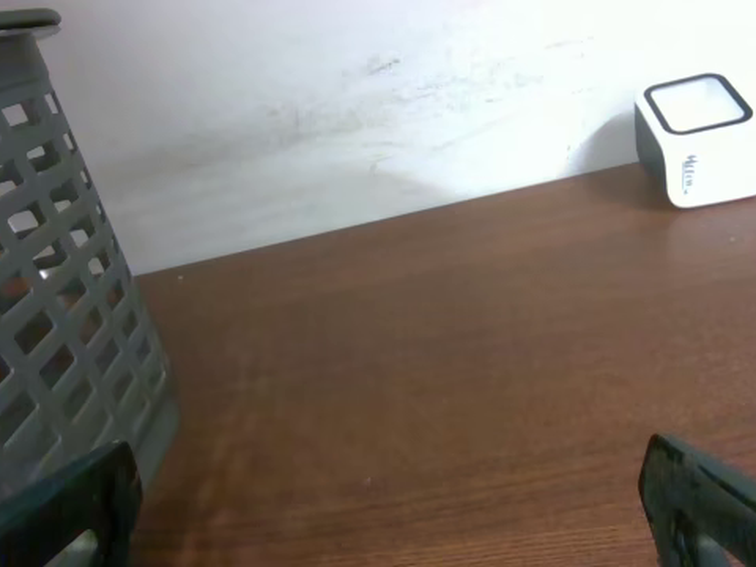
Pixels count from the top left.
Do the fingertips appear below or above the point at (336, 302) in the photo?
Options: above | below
below
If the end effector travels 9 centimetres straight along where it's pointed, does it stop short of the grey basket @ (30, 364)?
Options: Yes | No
Yes
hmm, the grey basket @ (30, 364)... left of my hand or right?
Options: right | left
left
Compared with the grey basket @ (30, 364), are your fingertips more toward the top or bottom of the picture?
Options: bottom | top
bottom
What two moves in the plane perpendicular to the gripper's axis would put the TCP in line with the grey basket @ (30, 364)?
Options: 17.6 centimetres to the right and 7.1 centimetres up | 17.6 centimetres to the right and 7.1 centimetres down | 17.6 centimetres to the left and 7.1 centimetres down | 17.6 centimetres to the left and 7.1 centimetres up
17.6 centimetres to the left and 7.1 centimetres down
